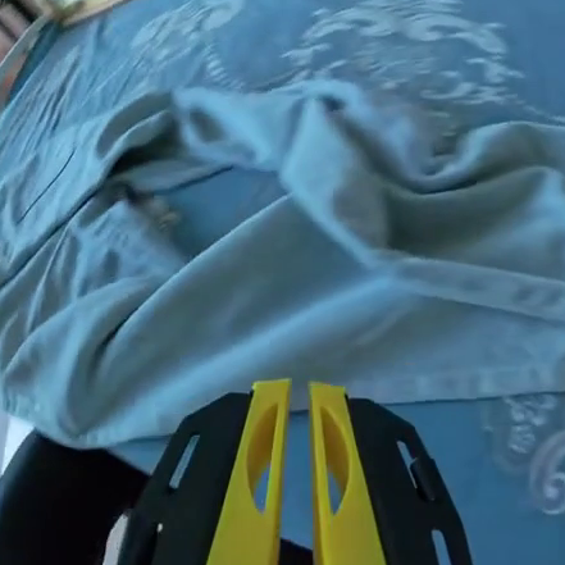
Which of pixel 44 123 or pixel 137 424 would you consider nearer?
pixel 137 424

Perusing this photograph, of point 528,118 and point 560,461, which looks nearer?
point 560,461

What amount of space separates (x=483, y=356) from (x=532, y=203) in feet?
0.416

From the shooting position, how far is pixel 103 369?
1.070 ft

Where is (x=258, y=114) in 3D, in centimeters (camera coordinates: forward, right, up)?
(32.9, -2.3, 15.8)

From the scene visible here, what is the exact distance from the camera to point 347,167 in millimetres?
238

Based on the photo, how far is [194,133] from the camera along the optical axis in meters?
0.369

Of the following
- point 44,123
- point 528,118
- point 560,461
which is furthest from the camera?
point 44,123

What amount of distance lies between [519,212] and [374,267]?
129 mm

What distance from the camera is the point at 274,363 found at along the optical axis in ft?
0.884

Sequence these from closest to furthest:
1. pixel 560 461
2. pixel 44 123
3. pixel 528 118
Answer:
pixel 560 461
pixel 528 118
pixel 44 123

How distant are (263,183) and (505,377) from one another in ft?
0.886

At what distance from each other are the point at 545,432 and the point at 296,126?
0.307 m

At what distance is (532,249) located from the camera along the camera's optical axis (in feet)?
0.769

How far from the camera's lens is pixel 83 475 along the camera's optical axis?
343 mm

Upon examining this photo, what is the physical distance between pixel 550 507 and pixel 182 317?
12.86 inches

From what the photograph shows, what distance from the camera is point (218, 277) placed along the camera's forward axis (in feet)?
0.981

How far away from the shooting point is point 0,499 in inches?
11.58

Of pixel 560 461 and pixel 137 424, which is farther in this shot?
pixel 137 424

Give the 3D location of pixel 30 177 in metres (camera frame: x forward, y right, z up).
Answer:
(0.495, -0.390, 0.192)

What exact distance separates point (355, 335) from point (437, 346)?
0.198 ft

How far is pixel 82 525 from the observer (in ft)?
1.032

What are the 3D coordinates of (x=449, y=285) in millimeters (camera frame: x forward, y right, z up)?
(227, 110, 3)
